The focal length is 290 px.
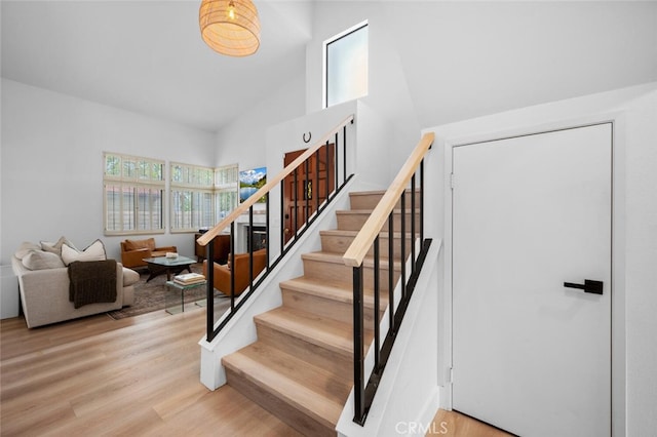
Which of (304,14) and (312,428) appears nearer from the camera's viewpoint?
(312,428)

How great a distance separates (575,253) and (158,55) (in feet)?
21.9

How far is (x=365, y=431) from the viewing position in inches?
48.4

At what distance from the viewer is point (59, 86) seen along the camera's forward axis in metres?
5.67

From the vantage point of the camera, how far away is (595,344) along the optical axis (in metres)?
1.48

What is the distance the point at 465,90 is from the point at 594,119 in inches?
27.0

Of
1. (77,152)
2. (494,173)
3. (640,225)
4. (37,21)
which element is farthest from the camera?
(77,152)

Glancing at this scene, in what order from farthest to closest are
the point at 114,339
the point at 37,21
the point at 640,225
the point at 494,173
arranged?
the point at 37,21
the point at 114,339
the point at 494,173
the point at 640,225

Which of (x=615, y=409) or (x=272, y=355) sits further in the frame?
(x=272, y=355)

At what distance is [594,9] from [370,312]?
1.93 m

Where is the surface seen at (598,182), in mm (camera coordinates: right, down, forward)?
(1384, -186, 1467)

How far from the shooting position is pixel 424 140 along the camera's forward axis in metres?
1.88

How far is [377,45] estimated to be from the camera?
4.35 m

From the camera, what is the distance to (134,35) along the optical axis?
484cm

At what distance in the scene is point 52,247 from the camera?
14.2 ft

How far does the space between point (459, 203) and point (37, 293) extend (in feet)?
14.5

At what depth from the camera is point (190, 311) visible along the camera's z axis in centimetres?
373

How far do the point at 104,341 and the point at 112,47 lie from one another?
16.1ft

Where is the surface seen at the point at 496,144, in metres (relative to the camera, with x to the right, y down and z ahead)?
(1.02, -0.45, 1.75)

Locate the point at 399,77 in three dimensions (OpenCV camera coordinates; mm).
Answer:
(1023, -2025, 4113)

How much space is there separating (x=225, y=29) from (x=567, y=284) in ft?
11.4

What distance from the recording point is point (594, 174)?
58.1 inches
